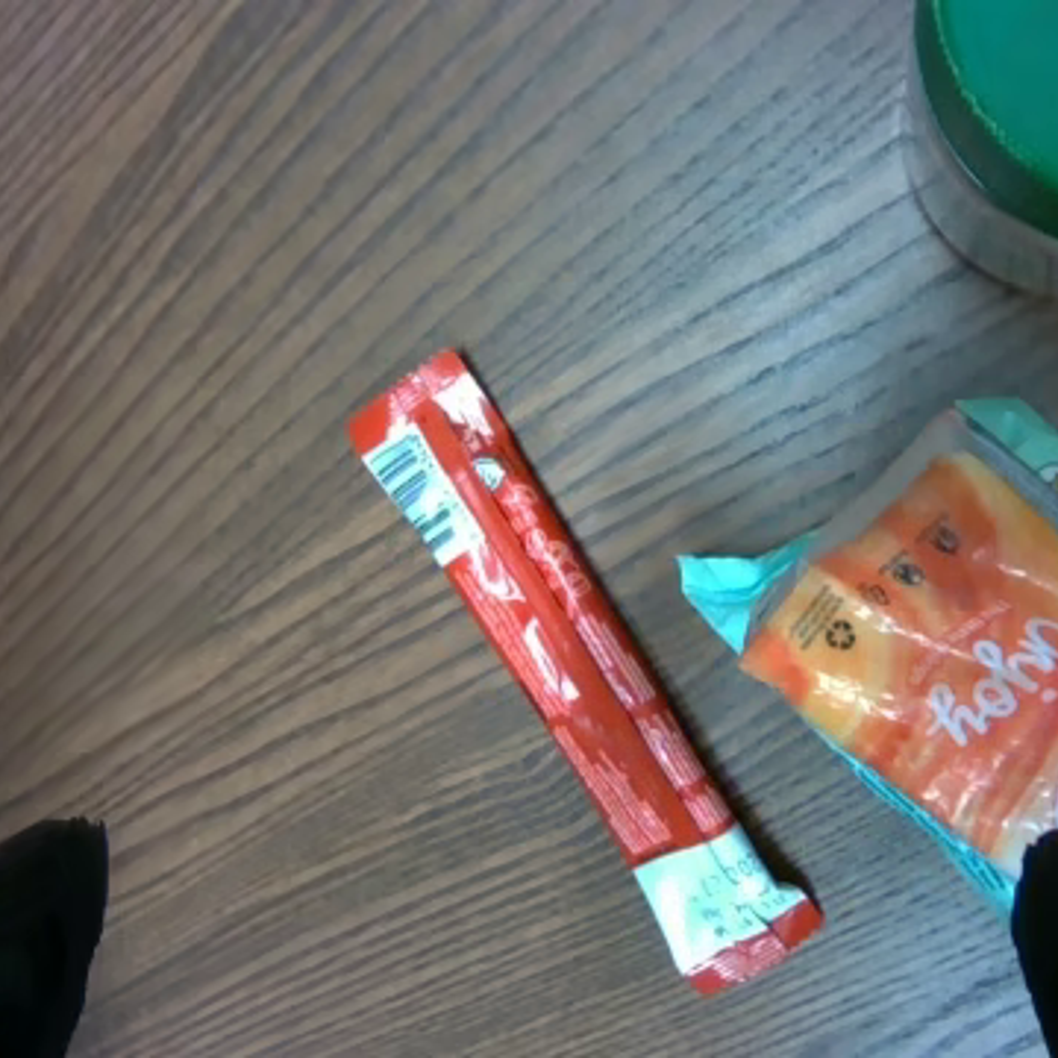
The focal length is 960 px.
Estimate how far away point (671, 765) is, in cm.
21.0
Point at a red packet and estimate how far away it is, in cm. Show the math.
Pixel: (433, 439)
Endpoints: (395, 389), (767, 967)
Apparent size = √((767 - 395)² + (967 - 389)²) = 687 px
Actual size ≈ 15.5 cm
Distance = focal length × actual size / apparent size = 960 × 15.5 / 687 = 21.7 cm
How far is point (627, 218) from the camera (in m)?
0.208
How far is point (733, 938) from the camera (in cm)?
21.1
